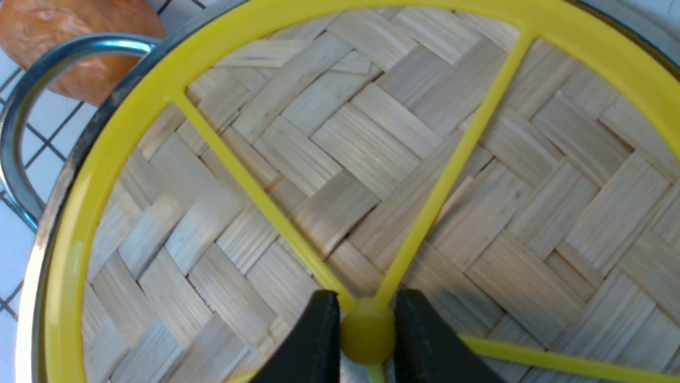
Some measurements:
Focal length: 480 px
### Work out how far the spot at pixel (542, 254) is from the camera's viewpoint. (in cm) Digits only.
12.6

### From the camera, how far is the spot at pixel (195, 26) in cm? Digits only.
17.4

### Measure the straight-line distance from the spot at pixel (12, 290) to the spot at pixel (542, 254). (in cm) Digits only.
30.4

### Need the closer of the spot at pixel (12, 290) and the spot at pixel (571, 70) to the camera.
spot at pixel (571, 70)

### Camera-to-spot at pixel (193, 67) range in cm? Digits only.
17.0

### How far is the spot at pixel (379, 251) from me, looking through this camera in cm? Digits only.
13.3

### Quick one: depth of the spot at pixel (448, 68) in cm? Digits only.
14.9

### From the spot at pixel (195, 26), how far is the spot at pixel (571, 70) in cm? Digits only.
12.7

